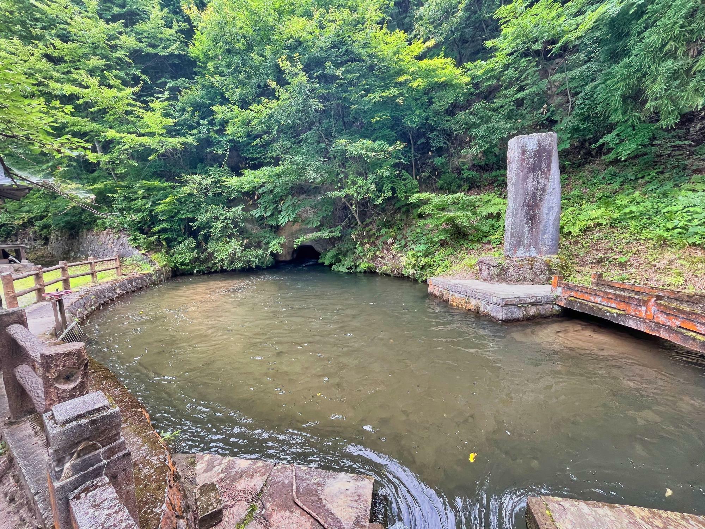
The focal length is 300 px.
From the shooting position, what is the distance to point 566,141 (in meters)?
9.91

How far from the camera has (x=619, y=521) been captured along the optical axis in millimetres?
1953

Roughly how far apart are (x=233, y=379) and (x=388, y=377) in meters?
2.30

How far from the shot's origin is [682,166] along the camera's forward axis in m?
8.06

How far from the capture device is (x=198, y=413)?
3682 mm

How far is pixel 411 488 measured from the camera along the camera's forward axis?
259cm

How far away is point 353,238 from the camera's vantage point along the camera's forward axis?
14.1 m

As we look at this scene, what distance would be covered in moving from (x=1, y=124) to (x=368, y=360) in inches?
206

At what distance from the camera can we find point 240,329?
21.2 ft

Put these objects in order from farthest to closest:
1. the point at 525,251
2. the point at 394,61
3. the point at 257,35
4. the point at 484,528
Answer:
the point at 257,35 > the point at 394,61 > the point at 525,251 > the point at 484,528

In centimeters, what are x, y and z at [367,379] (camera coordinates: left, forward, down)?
(-21, 430, 167)

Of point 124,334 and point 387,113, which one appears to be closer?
point 124,334

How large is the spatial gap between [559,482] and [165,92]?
19831mm

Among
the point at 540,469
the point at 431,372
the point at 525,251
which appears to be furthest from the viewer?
the point at 525,251

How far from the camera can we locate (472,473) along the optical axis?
2.71m

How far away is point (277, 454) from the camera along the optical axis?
2955 mm

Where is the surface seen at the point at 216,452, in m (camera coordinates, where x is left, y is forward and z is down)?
(1.38, 3.02, 1.91)

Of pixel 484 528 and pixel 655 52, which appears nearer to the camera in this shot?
pixel 484 528

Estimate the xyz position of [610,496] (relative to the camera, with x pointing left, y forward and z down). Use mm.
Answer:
(-2109, 2422, 1896)

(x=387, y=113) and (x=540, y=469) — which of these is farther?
(x=387, y=113)

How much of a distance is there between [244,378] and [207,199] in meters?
12.4

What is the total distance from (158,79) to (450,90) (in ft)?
54.6

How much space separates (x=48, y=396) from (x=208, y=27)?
1778cm
